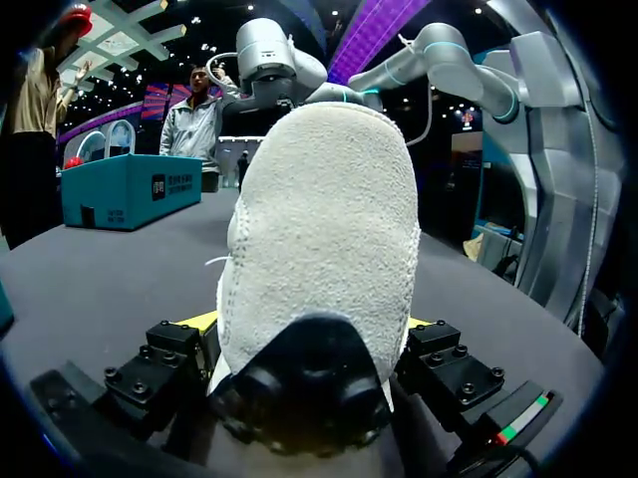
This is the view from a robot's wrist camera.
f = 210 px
### What's the camera depth reading for the spot at (218, 250)?
Options: 10.3in | 24.1in | 15.7in
10.3in

### Check whether the distance from the camera to the spot at (367, 200) is below 2in.
Options: No | Yes
No

### Give me the direct distance from the spot at (393, 249) to the spot at (367, 200).
Options: 0.7in | 1.2in | 2.0in
0.7in

### From the camera, how far is the spot at (444, 184)?
Options: 218.6in | 149.4in
149.4in

### Figure out whether the spot at (393, 249) or the spot at (215, 255) is nearer the camera.
Options: the spot at (215, 255) | the spot at (393, 249)
the spot at (393, 249)

### Could you estimate how far the spot at (458, 318) is from the camera?
Options: 10.5in | 6.0in | 3.4in | 18.4in
6.0in

### What's the as-the-crow-flies distance from the spot at (444, 184) to the spot at (378, 234)?
Options: 373.5in | 189.8in
189.8in

### The spot at (378, 234): less than 6in from camera?
Options: Yes | No
Yes

